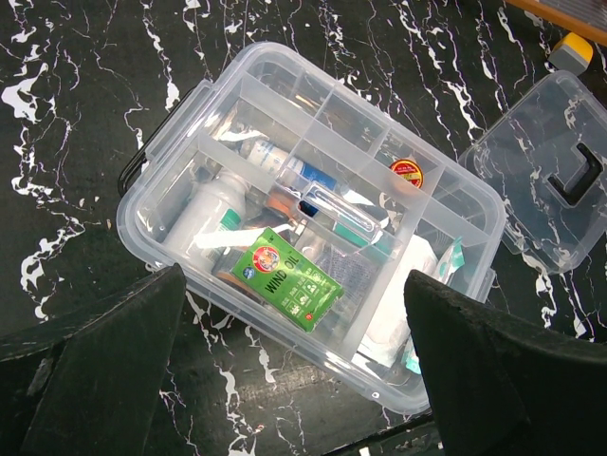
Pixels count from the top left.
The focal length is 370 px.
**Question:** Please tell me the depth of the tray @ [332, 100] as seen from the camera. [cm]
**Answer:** The tray @ [332, 100] sits about 24.7 cm away.

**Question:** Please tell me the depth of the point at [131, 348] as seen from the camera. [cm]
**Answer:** The point at [131, 348] sits about 10.3 cm away.

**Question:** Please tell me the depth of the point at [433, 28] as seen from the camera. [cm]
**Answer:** The point at [433, 28] sits about 44.2 cm away.

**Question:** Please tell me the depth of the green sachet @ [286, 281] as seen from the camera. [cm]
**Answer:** The green sachet @ [286, 281] sits about 20.8 cm away.

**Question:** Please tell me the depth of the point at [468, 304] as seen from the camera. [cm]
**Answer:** The point at [468, 304] sits about 10.4 cm away.

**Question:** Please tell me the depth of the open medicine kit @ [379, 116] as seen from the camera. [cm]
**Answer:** The open medicine kit @ [379, 116] sits about 24.6 cm away.

